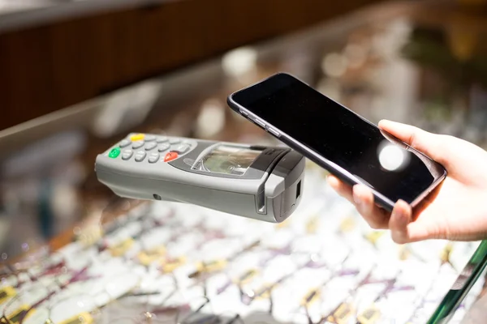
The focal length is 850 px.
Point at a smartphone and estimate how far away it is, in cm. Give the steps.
Pixel: (339, 139)
Edges: (242, 89), (432, 189)
Apparent span = sqrt((432 - 242)**2 + (189 - 89)**2) = 215 px
Physical span ~ 13.9 cm
Depth = focal length * physical span / apparent span = 850 * 13.9 / 215 = 55.0 cm
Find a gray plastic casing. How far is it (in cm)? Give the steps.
Pixel: (212, 188)
Edges: (96, 173), (301, 188)
Apparent span = sqrt((301 - 96)**2 + (188 - 173)**2) = 206 px
Physical span ~ 13.4 cm
Depth = focal length * physical span / apparent span = 850 * 13.4 / 206 = 55.3 cm
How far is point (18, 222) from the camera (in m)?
0.641
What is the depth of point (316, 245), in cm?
62.6
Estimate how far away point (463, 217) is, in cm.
54.6
